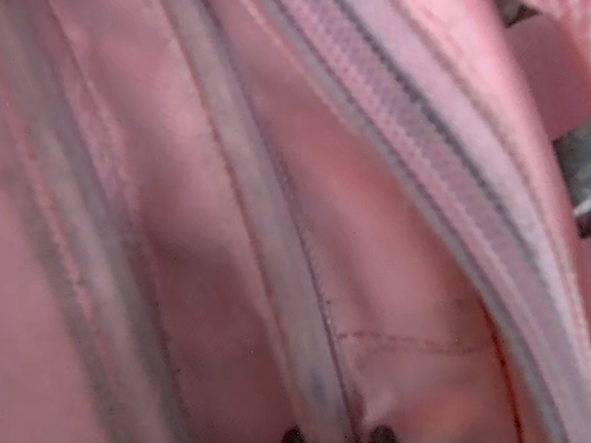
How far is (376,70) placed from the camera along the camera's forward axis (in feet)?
0.201

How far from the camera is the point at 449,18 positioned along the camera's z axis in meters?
0.060

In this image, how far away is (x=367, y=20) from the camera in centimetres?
6.0

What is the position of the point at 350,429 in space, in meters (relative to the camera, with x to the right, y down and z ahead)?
(0.010, 0.033, 0.090)

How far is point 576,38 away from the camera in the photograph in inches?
2.46

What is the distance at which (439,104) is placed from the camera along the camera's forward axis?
61 mm

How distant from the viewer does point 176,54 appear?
75 millimetres

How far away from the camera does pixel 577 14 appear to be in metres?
0.061

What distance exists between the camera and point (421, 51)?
6.0 centimetres

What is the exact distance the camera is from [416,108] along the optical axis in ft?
0.201
